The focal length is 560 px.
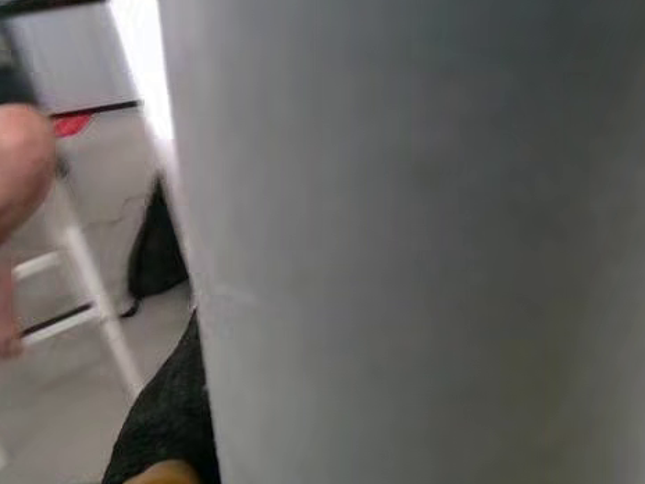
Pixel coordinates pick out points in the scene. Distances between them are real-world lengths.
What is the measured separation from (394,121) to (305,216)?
0.012 meters

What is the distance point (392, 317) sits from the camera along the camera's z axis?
0.172ft

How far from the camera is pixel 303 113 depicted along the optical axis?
49mm

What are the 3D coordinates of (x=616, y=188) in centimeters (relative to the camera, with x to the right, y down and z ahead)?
(2.4, -0.4, 4.5)

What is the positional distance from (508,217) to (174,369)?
4.9 cm

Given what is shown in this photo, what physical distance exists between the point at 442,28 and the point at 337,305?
0.086ft

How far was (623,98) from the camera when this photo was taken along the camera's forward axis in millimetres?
42

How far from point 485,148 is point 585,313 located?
0.71 inches

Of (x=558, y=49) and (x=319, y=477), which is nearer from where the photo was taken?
(x=558, y=49)

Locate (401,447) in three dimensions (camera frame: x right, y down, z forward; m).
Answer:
(0.008, 0.021, 0.059)

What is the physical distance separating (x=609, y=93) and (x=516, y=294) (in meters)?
0.018

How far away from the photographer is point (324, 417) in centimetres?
5.9

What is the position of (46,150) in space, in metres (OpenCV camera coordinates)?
(-0.477, -0.158, 0.965)

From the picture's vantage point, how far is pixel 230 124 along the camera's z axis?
5.4cm

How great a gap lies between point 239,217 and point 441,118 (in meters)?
0.023

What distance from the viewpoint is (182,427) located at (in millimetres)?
69

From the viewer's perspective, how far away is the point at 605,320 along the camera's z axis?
50 millimetres

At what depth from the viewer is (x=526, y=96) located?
4.2 centimetres

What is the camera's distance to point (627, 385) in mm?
55
